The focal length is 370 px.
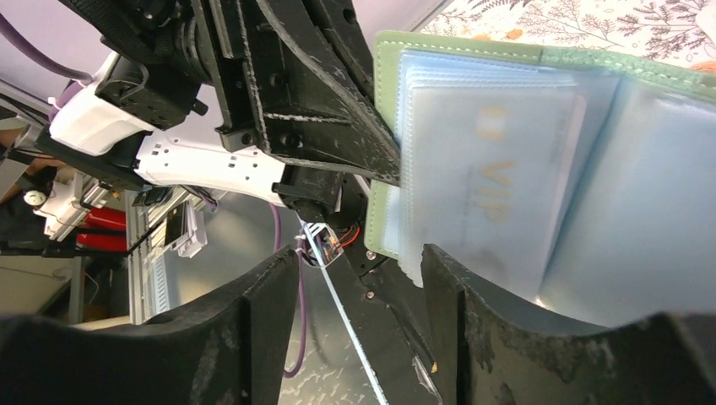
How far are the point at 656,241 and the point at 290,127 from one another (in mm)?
157

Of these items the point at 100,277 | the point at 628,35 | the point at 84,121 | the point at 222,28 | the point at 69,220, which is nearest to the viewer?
the point at 222,28

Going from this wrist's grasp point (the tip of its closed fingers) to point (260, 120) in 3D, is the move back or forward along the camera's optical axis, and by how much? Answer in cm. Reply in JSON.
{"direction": "forward", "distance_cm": 3.0}

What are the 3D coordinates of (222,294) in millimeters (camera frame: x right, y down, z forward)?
(-36, 23, 94)

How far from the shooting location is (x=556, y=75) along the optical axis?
10.8 centimetres

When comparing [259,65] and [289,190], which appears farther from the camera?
[289,190]

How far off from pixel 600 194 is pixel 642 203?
0.011 m

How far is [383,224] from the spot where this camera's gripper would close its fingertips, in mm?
26

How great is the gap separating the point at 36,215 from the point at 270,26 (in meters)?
1.355

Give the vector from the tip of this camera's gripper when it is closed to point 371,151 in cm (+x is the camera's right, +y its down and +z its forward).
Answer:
(0.5, -4.2, 0.6)

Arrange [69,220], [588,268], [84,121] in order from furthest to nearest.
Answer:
[69,220] → [84,121] → [588,268]

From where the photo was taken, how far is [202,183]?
46.2 centimetres

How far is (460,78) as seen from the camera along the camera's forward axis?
0.382ft

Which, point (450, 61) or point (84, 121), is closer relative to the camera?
point (450, 61)

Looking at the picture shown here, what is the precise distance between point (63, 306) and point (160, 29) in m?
2.887

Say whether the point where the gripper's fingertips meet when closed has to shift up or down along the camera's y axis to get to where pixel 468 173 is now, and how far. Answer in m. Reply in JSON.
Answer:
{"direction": "up", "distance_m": 0.030}

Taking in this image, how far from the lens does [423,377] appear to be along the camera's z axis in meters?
0.410

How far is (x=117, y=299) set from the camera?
2227 millimetres

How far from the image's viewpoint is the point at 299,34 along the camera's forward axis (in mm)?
151

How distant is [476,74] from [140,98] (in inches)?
9.66

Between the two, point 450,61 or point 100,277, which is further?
point 100,277

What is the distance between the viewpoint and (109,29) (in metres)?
0.207

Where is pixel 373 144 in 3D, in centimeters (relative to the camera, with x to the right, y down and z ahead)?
(0.5, -2.6, 15.2)

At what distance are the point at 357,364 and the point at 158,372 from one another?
17.43 inches

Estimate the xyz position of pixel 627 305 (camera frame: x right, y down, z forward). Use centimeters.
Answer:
(9.2, 3.4, 12.4)

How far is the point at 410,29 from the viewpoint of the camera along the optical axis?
66.4 centimetres

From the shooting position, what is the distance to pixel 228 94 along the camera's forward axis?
0.180 meters
